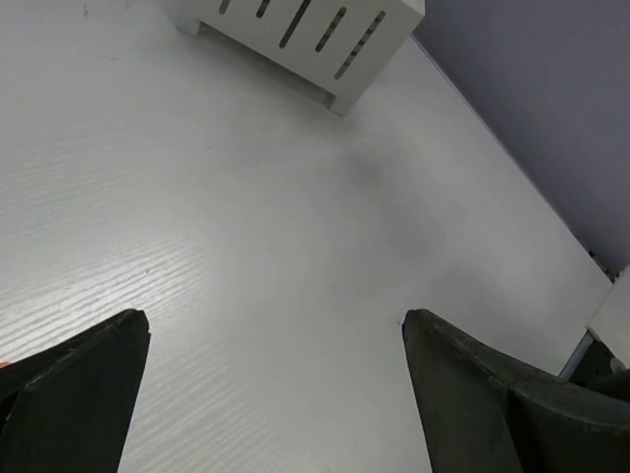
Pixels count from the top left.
### Say which is nearer to the lens: the white box at column 301, row 13 or the spot at pixel column 335, row 447.
The spot at pixel column 335, row 447.

### The spot at pixel column 351, row 6 and the spot at pixel column 276, row 458: which one is nearer to the camera?
The spot at pixel column 276, row 458.

### From the camera's point of view, is the spot at pixel column 301, row 235 or the spot at pixel column 461, row 142 farther away?
The spot at pixel column 461, row 142.

### The white box at column 301, row 13 is how far from the spot at pixel column 301, row 235?
200 millimeters.

### How far back from the lens is the spot at pixel column 314, row 279?
383 millimeters.

### dist the spot at pixel column 335, row 447 to the spot at pixel column 351, row 6?
352 millimeters.

### Estimate depth: the spot at pixel column 101, row 66.
384 millimeters.

### I need the actual distance from the spot at pixel column 461, row 142 to the spot at pixel column 276, row 458, not the on-screen one.
469 millimeters.

